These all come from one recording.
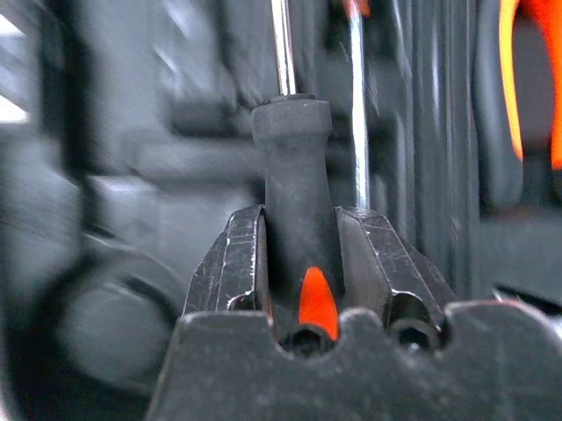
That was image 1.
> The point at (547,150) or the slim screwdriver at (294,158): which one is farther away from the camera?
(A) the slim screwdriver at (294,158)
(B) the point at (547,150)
(B) the point at (547,150)
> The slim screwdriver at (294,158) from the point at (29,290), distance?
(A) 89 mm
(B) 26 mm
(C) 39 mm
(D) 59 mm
(A) 89 mm
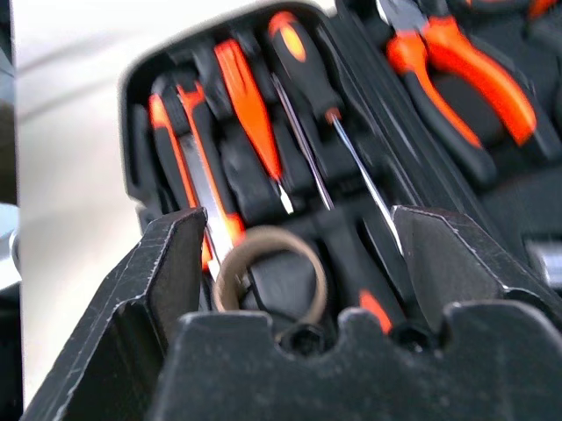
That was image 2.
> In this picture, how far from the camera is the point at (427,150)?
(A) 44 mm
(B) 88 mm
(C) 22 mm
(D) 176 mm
(D) 176 mm
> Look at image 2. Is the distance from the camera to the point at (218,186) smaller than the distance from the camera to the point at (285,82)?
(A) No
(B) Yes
(B) Yes
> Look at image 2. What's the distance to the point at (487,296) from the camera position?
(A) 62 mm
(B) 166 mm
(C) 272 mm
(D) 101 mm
(A) 62 mm
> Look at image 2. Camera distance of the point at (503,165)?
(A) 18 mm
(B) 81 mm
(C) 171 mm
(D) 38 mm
(C) 171 mm
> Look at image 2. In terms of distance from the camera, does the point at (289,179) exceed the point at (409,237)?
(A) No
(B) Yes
(B) Yes
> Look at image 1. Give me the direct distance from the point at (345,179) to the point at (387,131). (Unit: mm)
22 mm.
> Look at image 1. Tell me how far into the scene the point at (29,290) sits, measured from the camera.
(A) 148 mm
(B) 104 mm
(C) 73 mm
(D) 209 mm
(B) 104 mm
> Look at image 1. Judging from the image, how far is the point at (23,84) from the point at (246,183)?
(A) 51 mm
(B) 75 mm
(B) 75 mm
